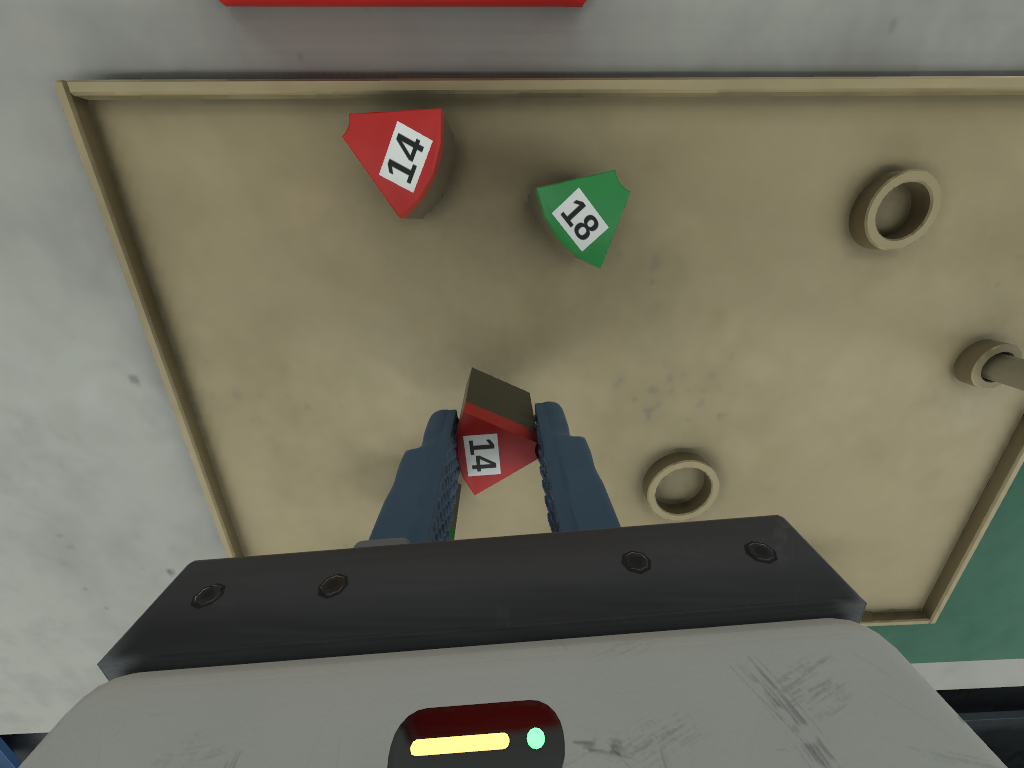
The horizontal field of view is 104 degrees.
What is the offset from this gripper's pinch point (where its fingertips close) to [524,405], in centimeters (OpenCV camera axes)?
(1.1, -0.9, 0.5)

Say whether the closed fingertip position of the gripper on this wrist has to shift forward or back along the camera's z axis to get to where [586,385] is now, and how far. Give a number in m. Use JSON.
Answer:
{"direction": "forward", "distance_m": 0.051}

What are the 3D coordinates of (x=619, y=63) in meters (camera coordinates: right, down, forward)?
(0.045, -0.133, 0.166)

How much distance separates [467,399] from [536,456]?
0.033 metres

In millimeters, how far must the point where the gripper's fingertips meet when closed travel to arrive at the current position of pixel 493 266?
78

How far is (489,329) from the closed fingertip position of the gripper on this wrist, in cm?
5.9

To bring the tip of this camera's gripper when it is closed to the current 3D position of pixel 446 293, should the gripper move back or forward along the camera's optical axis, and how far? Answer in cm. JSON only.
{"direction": "forward", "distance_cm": 3.0}

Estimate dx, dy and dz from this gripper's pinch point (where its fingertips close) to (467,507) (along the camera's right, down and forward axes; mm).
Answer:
(-21, 57, 78)

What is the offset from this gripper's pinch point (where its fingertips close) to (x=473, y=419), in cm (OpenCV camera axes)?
(-0.8, -0.5, -2.3)

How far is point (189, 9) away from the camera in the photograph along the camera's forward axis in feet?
0.509

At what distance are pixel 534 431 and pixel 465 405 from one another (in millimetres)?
28

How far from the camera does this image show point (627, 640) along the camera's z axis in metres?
0.054

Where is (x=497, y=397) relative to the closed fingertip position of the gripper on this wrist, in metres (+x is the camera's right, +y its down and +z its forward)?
(0.000, -0.012, 0.000)

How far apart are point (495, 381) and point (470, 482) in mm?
48

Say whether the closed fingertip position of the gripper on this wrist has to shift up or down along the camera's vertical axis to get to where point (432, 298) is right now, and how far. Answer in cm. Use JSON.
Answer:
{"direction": "up", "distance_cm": 5.9}

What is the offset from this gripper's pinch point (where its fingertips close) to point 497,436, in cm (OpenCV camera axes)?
(0.1, 0.1, -2.1)

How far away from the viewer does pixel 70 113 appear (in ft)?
0.507

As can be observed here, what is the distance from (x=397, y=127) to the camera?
5.02 inches

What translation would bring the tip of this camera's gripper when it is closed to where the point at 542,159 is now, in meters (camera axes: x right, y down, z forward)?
(0.019, -0.115, 0.010)

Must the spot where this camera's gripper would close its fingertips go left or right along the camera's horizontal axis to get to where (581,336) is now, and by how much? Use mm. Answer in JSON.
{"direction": "right", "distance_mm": 41}
